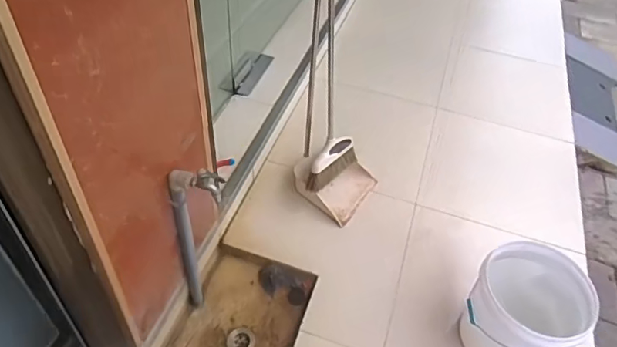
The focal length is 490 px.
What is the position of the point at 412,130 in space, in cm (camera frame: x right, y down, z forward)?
(42.5, -17.9, 202.7)

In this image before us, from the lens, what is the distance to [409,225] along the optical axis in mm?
1706

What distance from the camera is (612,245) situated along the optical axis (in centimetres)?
186.1

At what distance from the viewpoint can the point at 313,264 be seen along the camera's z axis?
1685 mm

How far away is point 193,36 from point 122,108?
0.828 feet

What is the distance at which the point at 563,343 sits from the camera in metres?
1.231

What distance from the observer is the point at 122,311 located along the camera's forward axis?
3.713 ft

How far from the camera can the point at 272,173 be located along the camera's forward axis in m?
1.724

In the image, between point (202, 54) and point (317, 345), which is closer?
point (202, 54)

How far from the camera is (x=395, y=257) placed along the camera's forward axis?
65.81 inches

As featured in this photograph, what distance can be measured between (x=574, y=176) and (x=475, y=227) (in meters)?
0.544

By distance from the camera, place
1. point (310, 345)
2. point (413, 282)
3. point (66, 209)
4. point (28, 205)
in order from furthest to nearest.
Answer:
point (413, 282), point (310, 345), point (66, 209), point (28, 205)

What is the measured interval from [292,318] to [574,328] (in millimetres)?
777

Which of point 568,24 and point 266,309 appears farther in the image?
point 568,24

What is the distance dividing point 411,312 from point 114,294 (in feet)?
3.038

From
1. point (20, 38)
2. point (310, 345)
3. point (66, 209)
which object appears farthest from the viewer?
point (310, 345)

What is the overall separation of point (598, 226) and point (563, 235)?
0.129 m

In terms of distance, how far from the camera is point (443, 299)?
5.330ft

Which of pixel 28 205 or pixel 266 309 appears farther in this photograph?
pixel 266 309

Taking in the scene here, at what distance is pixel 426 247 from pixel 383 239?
142 mm

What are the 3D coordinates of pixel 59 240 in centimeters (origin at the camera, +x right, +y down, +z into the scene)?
(-44.4, 11.9, 88.5)

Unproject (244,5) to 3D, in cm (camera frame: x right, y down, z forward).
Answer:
(-33.1, -86.0, 245.6)

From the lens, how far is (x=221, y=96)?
1809 mm
